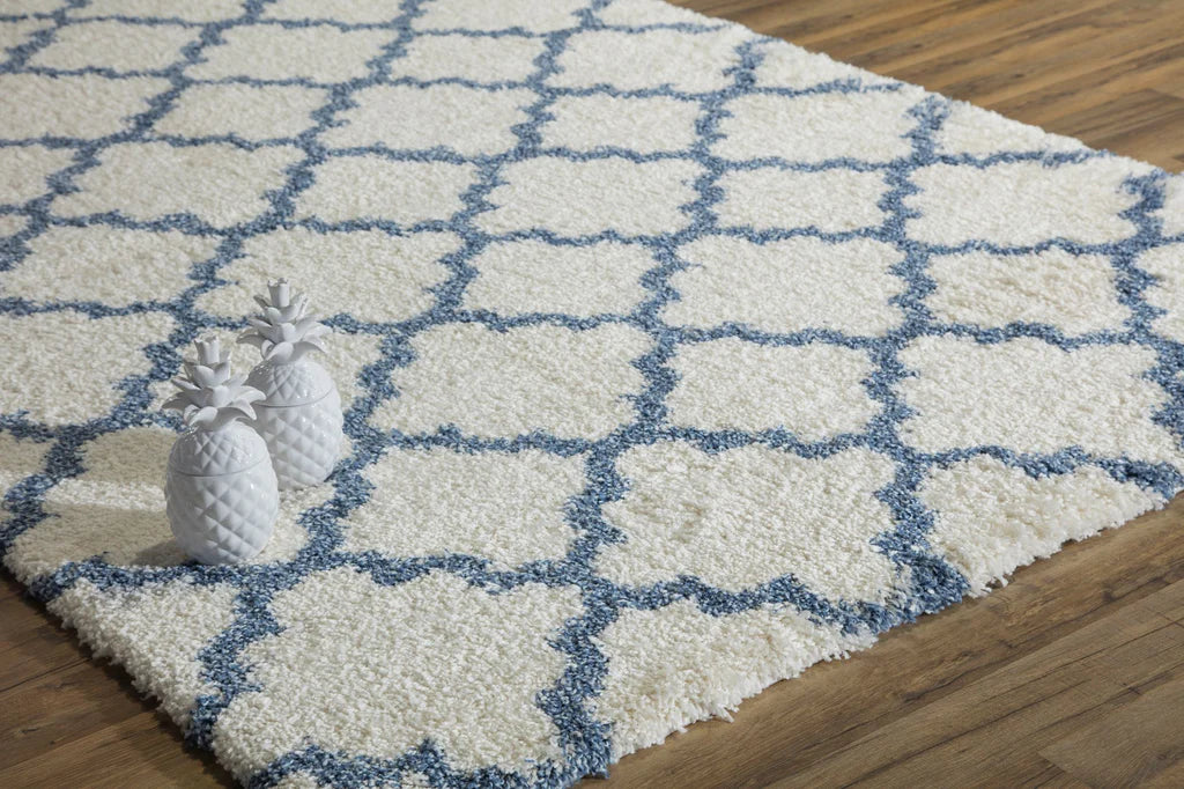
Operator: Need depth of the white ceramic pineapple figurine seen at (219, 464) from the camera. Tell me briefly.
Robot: The depth is 1.90 m.
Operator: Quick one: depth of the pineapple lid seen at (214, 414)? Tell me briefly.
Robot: 1.90 m or so.
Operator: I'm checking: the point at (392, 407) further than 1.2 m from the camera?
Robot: yep
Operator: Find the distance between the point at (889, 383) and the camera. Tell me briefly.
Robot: 2.25 m or so.
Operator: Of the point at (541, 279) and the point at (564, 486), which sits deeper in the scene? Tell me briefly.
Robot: The point at (541, 279) is further away.
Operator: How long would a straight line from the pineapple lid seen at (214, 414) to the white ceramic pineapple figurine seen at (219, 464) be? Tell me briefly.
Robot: About 0.05 m, straight-line.
